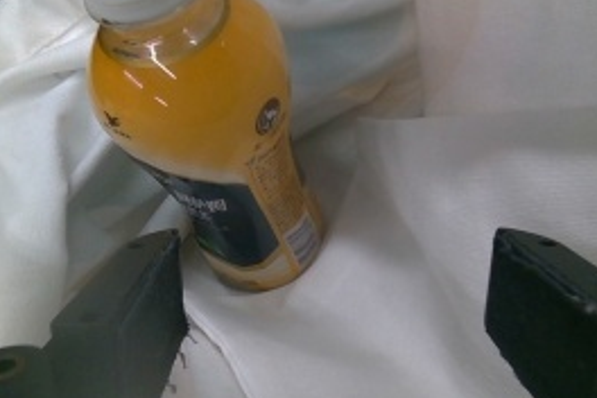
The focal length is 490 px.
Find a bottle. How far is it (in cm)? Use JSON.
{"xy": [188, 82], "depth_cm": 12.8}
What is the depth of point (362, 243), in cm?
22.3
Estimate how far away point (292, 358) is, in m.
0.166
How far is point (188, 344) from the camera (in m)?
0.179
